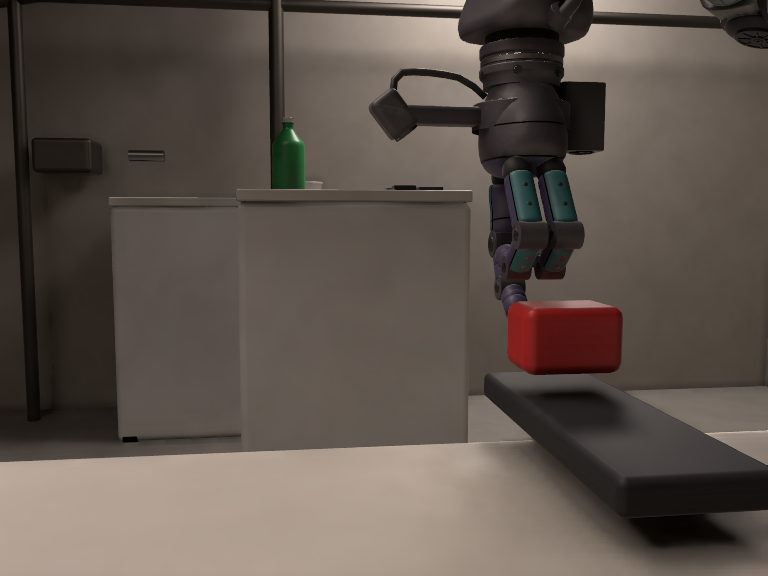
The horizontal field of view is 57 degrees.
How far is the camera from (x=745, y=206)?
3.70 m

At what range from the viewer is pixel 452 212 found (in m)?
2.11

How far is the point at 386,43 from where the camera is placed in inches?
133.09

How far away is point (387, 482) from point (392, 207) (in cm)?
186.0

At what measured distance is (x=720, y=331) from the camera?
3752mm

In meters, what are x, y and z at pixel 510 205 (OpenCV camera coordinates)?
(0.053, -0.034, 0.292)

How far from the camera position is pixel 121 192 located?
3286mm

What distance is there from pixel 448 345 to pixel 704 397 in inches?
80.93

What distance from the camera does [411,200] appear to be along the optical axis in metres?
2.09

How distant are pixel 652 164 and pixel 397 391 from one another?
2.21 metres

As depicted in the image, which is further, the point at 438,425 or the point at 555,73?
the point at 438,425

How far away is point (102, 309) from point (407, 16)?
197.3 cm

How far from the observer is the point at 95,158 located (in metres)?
3.11

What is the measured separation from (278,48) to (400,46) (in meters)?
0.62

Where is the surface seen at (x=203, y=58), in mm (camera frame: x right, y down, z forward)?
(-843, -1072, 3278)

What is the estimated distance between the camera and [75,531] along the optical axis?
0.21 metres

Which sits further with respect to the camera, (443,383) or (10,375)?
(10,375)

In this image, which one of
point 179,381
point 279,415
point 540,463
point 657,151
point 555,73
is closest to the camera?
point 540,463

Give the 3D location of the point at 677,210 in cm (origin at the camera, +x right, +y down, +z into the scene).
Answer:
(152.8, -40.4, 365.5)

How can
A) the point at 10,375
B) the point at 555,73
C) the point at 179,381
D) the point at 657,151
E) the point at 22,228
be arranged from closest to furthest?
the point at 555,73 < the point at 179,381 < the point at 22,228 < the point at 10,375 < the point at 657,151

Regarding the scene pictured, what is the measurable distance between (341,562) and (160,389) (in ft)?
9.21

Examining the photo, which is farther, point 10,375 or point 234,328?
point 10,375

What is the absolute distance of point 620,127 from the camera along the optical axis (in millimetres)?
3573
